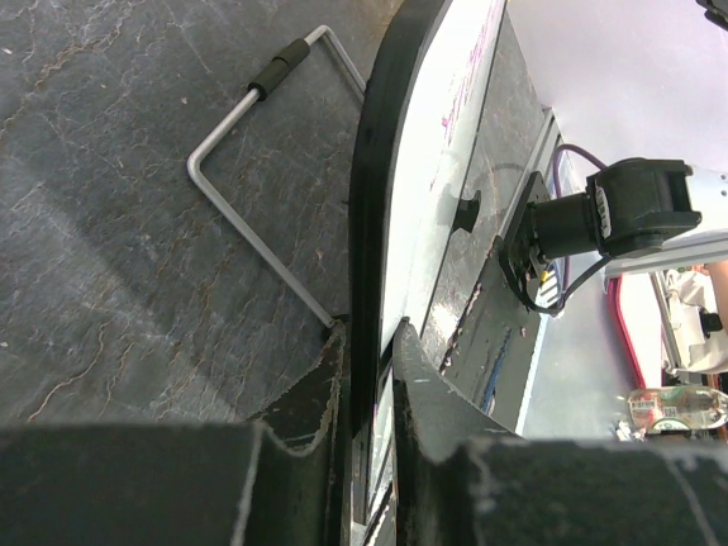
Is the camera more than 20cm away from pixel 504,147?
yes
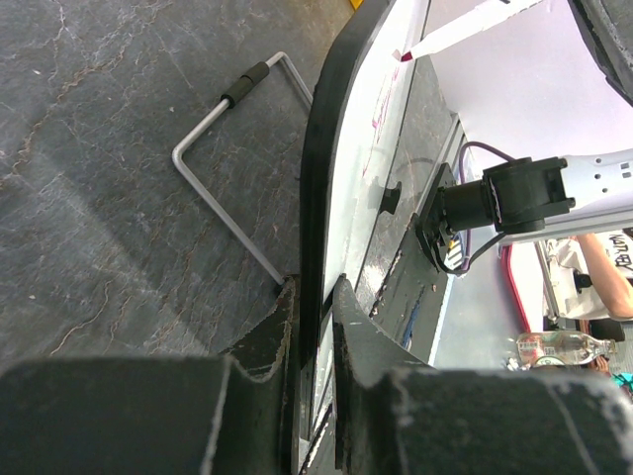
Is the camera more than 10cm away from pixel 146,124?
yes
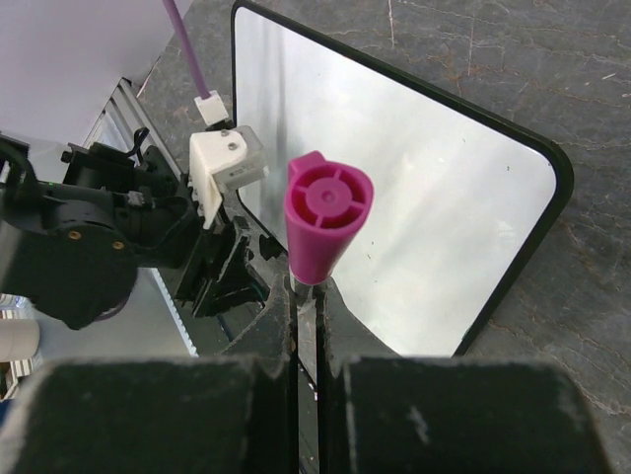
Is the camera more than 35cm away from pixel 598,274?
no
